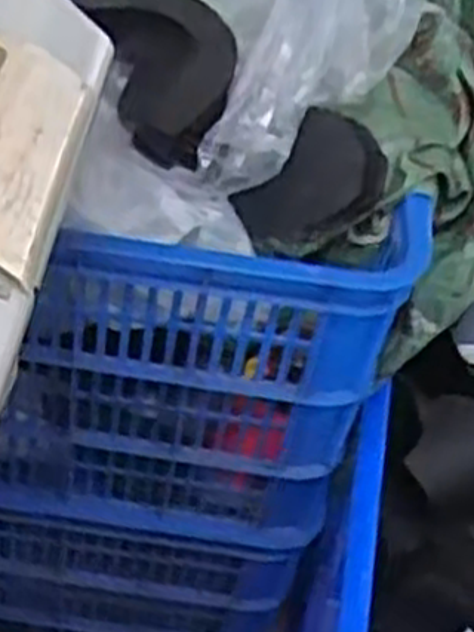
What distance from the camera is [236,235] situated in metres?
0.706

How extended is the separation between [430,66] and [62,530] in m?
0.452

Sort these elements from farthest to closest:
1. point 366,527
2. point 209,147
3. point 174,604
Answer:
1. point 174,604
2. point 366,527
3. point 209,147

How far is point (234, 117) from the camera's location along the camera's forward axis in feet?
2.254

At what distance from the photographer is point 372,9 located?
0.718m

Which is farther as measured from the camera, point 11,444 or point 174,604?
point 174,604

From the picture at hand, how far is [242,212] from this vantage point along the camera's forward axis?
27.54 inches

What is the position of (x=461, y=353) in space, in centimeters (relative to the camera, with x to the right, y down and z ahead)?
(22.6, 4.1, 109.9)

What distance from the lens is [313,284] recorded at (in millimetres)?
653

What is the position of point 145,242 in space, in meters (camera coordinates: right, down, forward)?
(-0.056, -0.044, 0.648)

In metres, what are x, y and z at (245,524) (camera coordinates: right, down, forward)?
(0.007, 0.169, 0.848)

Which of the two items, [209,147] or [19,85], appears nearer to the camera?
[19,85]

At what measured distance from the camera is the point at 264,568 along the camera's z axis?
88.8 centimetres

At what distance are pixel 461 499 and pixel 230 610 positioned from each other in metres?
0.267

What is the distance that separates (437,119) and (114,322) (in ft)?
0.851

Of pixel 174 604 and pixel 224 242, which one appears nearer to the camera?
pixel 224 242

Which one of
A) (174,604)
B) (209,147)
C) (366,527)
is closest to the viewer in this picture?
(209,147)

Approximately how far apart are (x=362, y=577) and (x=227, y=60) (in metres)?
0.370

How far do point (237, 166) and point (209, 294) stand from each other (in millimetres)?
79

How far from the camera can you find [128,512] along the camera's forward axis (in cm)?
84.1

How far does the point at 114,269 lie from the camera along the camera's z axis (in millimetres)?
659

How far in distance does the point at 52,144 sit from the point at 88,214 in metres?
0.152

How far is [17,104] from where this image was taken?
0.494m
